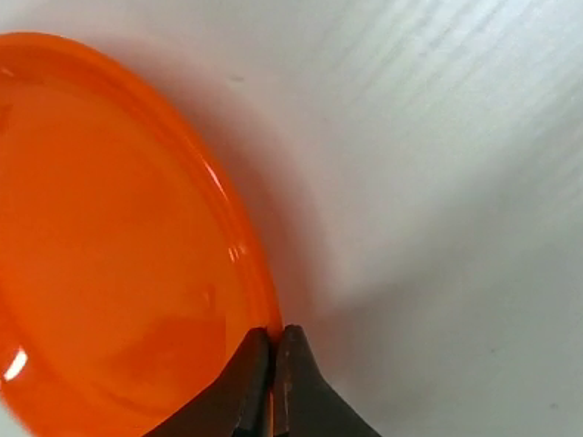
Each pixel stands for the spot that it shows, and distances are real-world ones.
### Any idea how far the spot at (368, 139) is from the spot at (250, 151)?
33mm

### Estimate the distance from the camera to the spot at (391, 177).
144mm

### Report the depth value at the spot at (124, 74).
155mm

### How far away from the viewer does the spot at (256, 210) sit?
163mm

